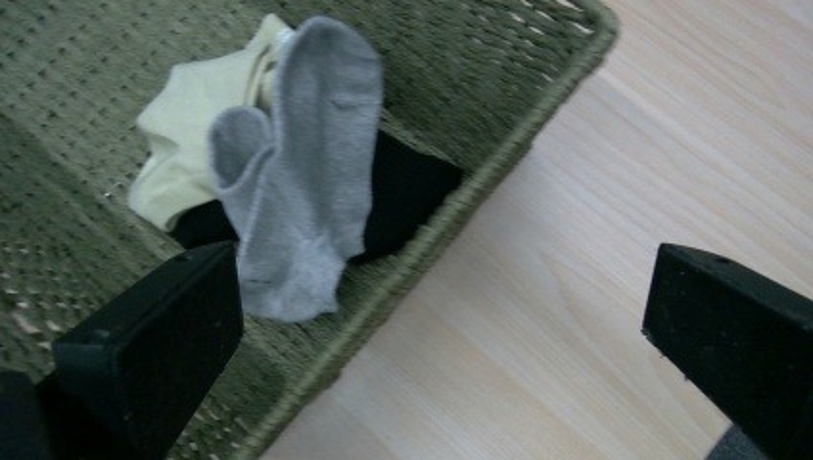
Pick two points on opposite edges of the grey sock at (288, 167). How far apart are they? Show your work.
Physical size ≈ 7.9 cm
Opposite edges: (214, 160), (369, 175)
Size in the image = √((369 - 214)² + (175 - 160)²) = 156 px
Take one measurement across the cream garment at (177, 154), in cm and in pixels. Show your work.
Physical size ≈ 11.0 cm
Opposite edges: (142, 218), (237, 51)
Size in the image = √((237 - 142)² + (218 - 51)²) = 192 px
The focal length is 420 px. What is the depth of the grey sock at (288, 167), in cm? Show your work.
Distance = focal length · physical size / size in the image = 420 · 7.9 / 156 = 21.3 cm
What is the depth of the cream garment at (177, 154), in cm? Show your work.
Distance = focal length · physical size / size in the image = 420 · 11.0 / 192 = 24.1 cm
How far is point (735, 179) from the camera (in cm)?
25.9
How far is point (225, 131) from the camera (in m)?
0.20
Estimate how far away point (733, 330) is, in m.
0.07
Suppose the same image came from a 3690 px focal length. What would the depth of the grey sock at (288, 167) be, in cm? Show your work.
Distance = focal length · physical size / size in the image = 3690 · 7.9 / 156 = 186.9 cm
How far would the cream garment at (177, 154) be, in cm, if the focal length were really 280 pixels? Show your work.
Distance = focal length · physical size / size in the image = 280 · 11.0 / 192 = 16.0 cm
